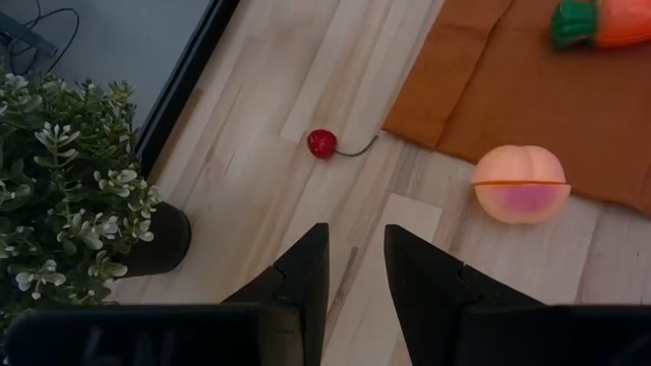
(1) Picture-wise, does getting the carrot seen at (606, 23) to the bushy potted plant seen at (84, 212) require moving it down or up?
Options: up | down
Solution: down
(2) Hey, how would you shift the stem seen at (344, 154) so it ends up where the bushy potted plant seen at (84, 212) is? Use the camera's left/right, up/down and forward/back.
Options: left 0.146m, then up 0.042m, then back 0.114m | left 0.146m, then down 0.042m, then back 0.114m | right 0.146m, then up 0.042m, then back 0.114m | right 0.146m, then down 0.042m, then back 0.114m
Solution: left 0.146m, then down 0.042m, then back 0.114m
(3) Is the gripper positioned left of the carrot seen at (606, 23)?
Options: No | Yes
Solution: Yes
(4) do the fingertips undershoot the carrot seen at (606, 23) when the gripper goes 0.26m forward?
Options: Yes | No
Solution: No
